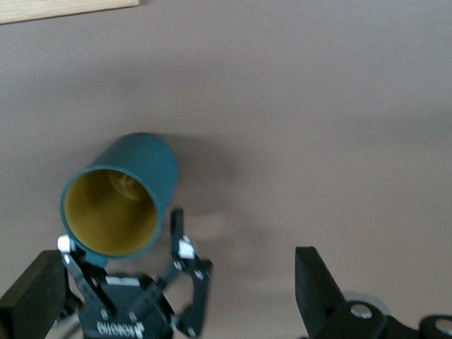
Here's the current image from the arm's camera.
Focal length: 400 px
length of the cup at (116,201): 120 mm
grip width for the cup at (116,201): 79 mm
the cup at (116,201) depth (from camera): 378 mm
